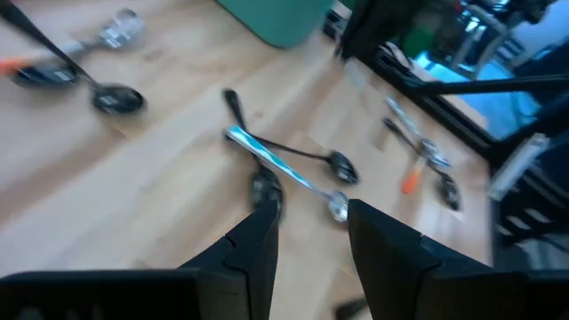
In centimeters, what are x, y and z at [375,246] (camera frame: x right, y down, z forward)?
(2.5, 2.3, 8.0)

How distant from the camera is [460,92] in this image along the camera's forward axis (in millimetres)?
565

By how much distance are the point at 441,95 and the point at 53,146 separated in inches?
26.80

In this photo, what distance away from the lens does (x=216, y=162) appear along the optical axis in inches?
13.05

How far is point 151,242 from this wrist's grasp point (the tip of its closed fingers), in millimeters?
206

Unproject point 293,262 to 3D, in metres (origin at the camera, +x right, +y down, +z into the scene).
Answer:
(0.007, 0.107, 0.308)

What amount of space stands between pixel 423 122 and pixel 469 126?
0.130 meters

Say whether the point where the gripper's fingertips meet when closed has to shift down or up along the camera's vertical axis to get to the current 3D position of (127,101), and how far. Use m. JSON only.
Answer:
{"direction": "up", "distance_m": 0.082}

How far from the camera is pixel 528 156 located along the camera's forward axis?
543 mm

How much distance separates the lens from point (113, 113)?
0.958 feet

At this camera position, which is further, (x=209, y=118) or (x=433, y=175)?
(x=433, y=175)

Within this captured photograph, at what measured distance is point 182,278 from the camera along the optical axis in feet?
0.114

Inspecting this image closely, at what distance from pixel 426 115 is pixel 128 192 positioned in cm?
57.9

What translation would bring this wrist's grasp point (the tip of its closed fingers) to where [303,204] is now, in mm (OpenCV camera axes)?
(10, 31, 244)

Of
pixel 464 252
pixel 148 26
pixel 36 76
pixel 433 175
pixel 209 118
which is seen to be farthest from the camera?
pixel 433 175

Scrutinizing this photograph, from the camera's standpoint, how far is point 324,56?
55.9cm

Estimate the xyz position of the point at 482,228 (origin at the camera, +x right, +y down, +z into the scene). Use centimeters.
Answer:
(33.3, 11.1, 48.8)

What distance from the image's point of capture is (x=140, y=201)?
0.273m

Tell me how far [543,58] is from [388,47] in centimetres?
380.5

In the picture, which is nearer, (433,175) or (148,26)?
(148,26)

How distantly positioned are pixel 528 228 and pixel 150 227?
0.798m

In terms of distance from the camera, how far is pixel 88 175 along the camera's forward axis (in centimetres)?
26.5

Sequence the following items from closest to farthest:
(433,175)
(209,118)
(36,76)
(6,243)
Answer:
(6,243)
(36,76)
(209,118)
(433,175)

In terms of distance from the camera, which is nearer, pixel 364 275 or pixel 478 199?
pixel 364 275

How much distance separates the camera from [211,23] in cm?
46.2

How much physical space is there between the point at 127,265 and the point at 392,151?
415 mm

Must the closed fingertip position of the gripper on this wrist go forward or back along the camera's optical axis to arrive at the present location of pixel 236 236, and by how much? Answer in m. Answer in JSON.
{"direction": "back", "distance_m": 0.035}
